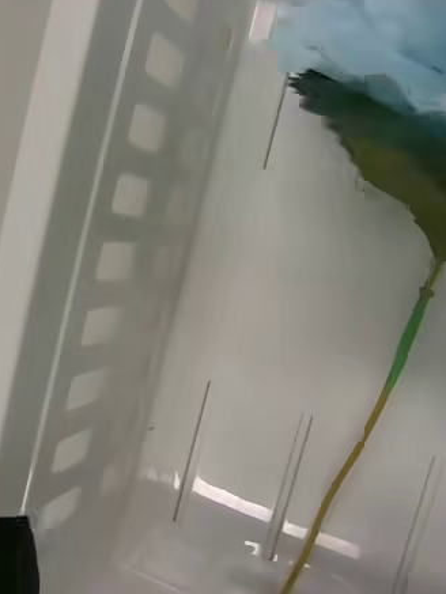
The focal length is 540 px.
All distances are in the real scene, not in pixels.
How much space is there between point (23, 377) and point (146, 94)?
0.348 ft

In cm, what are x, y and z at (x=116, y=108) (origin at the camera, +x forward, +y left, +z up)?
(17.7, 3.6, 6.3)

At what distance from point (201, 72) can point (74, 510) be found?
0.628 feet

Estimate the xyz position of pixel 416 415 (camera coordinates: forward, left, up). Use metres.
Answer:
(0.234, -0.086, -0.052)

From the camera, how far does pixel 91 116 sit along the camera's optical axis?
0.168 m

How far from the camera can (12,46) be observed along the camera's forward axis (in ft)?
0.932

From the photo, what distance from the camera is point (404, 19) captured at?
138mm

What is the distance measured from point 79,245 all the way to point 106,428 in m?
0.092

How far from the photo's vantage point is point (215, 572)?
0.268 meters

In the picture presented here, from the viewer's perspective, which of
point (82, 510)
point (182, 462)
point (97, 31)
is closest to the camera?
point (97, 31)

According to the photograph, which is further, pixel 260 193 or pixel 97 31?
pixel 260 193

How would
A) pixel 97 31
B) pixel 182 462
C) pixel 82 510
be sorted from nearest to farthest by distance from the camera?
pixel 97 31 < pixel 82 510 < pixel 182 462

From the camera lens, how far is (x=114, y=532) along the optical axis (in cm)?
27.5

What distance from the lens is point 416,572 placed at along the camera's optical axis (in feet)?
0.784

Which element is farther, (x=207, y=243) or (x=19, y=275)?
(x=207, y=243)

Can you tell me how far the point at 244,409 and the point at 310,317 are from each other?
2.18 inches

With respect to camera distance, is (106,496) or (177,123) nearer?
(177,123)

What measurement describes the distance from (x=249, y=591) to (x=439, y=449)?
11.6cm

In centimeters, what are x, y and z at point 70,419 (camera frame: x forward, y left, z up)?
(20.8, 5.8, -4.6)

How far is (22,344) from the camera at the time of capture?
6.80 inches

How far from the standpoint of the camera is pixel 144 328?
241 millimetres

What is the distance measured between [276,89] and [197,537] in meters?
0.221

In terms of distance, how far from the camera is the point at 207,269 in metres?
0.258
